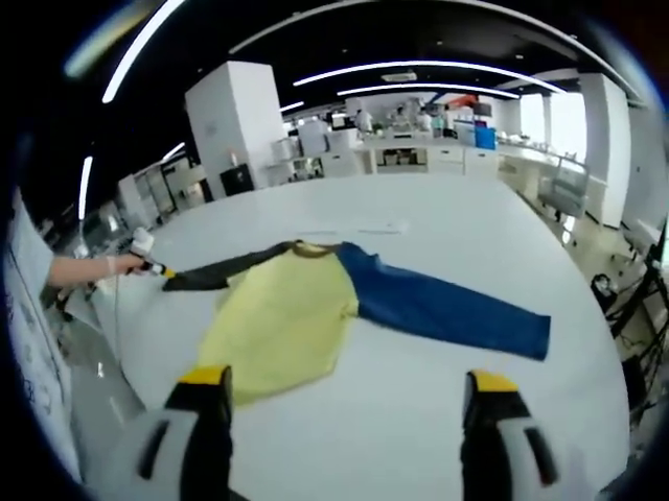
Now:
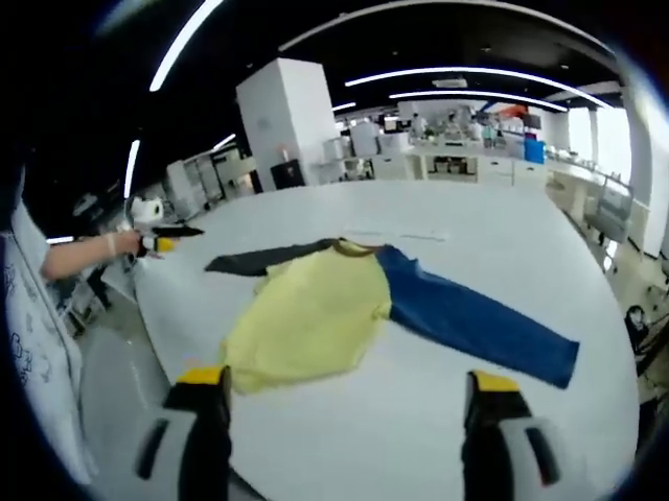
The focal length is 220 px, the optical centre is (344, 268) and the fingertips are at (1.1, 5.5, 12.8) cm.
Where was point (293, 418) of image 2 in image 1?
[279, 429]
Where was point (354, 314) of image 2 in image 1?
[323, 316]
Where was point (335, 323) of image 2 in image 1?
[304, 327]
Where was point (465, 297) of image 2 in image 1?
[431, 286]
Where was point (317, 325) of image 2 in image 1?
[287, 331]
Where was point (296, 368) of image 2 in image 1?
[272, 379]
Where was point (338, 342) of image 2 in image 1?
[310, 347]
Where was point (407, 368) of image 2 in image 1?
[384, 364]
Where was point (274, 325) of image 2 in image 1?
[242, 338]
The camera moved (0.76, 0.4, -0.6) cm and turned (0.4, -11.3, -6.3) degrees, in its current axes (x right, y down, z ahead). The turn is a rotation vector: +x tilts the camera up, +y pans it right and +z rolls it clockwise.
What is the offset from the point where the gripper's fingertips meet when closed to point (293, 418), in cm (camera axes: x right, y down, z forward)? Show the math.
In image 1: (279, 429)
Lens distortion: too large to triangulate
Estimated depth ≈ 22.1 cm
Right of the camera ≈ -6.3 cm
Down from the camera ≈ 18.4 cm
Offset = (right, down, depth) − fingertips = (-6.3, 18.4, 22.1) − (1.1, 5.5, 12.8) = (-7.4, 12.9, 9.3) cm
Between the fingers? no
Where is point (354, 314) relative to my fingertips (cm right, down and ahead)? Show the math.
In image 1: (323, 316)
Lens distortion: small
With the camera's turn undone = (323, 316) rotated by (-0.4, 11.3, 6.3) degrees = (361, 317)
Disparity in x = 361 − 354 = 7 px, too small to triangulate
Estimated depth ≈ 33.2 cm
Right of the camera = (x − centre x) × depth ÷ focal length = (354 − 344) × 33.2 ÷ 220 = 1.5 cm
Down from the camera = (y − centre y) × depth ÷ focal length = (314 − 268) × 33.2 ÷ 220 = 6.9 cm
Offset = (right, down, depth) − fingertips = (1.5, 6.9, 33.2) − (1.1, 5.5, 12.8) = (0.4, 1.4, 20.4) cm
Between the fingers? no
